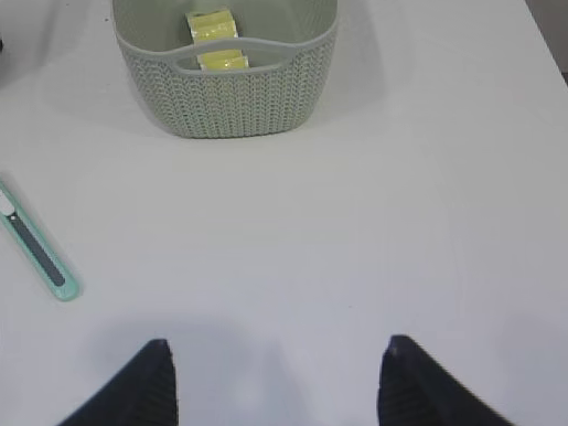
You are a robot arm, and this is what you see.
[request] How far does the TCP still need to travel forward to reach the level of the green utility knife?
[reply] 25.2 centimetres
[request] How far does the green utility knife sit to either side of the jaws?
[reply] left by 17.7 centimetres
[request] the 3d offset from hand to the basket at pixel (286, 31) in hand frame
[reply] right by 1.9 centimetres, up by 4.1 centimetres, forward by 42.4 centimetres
